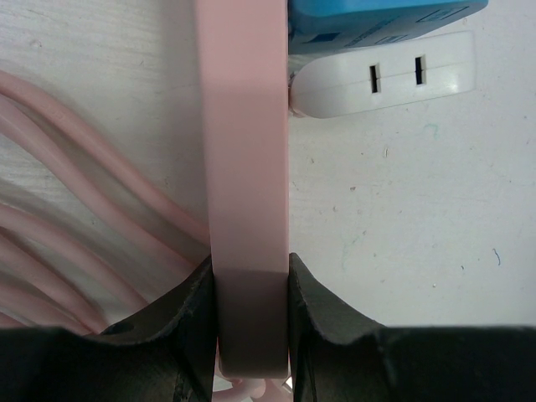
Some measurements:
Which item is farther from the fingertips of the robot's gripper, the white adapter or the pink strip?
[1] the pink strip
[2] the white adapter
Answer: [2]
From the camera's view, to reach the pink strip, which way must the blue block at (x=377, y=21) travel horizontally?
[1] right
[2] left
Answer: [2]
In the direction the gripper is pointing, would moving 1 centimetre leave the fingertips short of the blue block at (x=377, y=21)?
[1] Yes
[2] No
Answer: [1]
